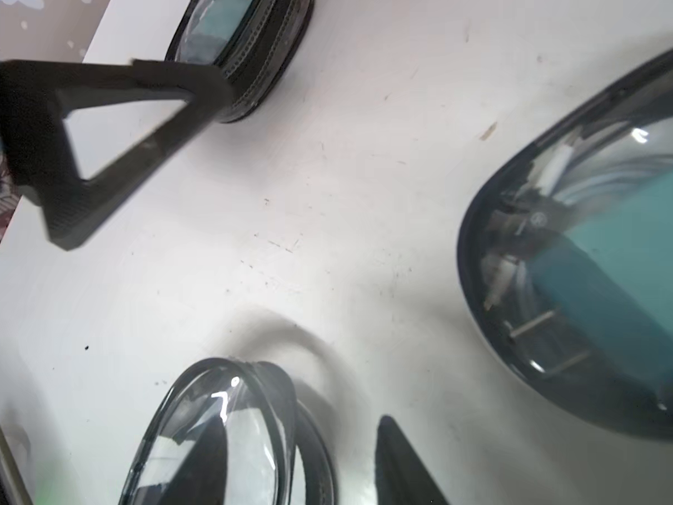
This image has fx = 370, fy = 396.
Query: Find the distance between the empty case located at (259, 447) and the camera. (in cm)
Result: about 14.0cm
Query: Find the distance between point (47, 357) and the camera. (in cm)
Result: about 27.0cm
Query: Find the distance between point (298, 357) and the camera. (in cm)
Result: about 17.3cm
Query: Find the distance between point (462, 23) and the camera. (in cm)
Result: about 17.0cm
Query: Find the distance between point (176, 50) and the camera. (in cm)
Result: about 22.3cm
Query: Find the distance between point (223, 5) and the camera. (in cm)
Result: about 20.2cm
